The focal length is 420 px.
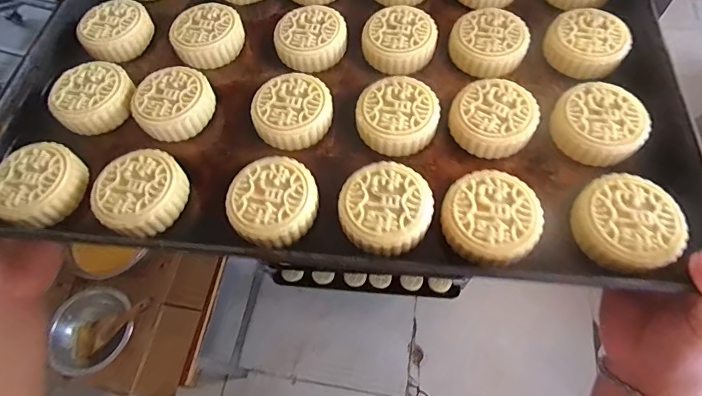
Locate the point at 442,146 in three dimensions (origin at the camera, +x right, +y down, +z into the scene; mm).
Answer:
(81, -46, 373)

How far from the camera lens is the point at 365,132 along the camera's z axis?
14.18 inches

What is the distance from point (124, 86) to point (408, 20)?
0.277 meters

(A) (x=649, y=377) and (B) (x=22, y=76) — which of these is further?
(B) (x=22, y=76)

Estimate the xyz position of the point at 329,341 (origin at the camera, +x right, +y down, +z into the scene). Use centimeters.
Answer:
(-7.6, 50.3, 149.0)

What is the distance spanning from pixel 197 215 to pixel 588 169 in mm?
332

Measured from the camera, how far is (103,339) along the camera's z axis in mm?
947

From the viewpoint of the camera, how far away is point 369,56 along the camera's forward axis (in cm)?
40.7

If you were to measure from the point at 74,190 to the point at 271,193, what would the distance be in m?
0.170

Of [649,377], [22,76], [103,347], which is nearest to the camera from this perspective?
[649,377]

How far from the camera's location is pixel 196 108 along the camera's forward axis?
37.6 cm

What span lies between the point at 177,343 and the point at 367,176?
0.876m

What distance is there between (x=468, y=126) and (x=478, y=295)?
3.895 feet

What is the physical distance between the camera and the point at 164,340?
0.999 metres

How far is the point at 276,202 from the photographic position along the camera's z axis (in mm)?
324

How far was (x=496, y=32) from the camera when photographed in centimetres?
39.8

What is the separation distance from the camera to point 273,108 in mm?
371

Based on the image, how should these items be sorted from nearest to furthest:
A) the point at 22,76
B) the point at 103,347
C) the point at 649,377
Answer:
the point at 649,377, the point at 22,76, the point at 103,347

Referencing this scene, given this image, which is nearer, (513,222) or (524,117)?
(513,222)

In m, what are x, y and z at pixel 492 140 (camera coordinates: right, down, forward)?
(0.117, -0.048, 0.347)

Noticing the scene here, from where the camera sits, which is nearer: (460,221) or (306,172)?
(460,221)

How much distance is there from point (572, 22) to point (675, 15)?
91.62 inches

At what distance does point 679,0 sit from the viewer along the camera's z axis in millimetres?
2111
